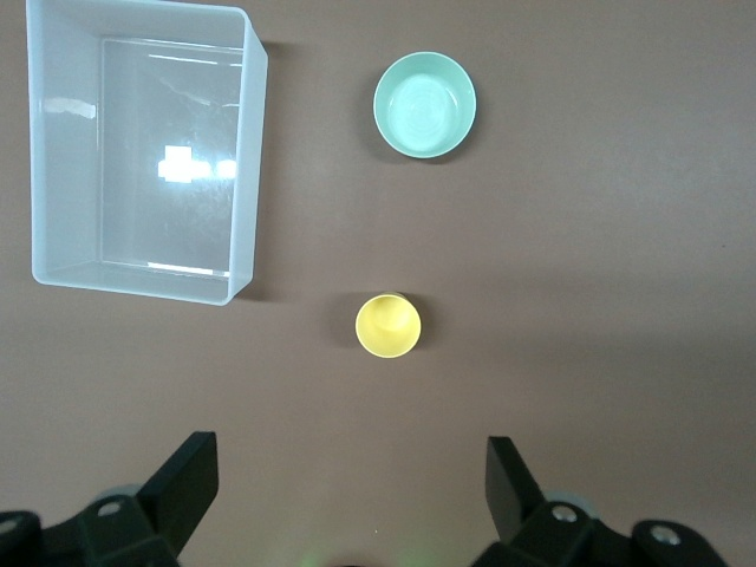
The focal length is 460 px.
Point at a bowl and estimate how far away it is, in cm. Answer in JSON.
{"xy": [423, 105], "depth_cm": 57.5}
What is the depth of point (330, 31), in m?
0.569
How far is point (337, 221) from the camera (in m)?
0.604
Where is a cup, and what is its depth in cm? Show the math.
Pixel: (388, 326)
Opposite edges: (354, 326), (421, 326)
Size in pixels = 421 - 354 = 67 px
True size ≈ 8.6 cm
Depth = focal length · true size / size in pixels = 460 · 8.6 / 67 = 59.0 cm
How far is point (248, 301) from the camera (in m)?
0.625
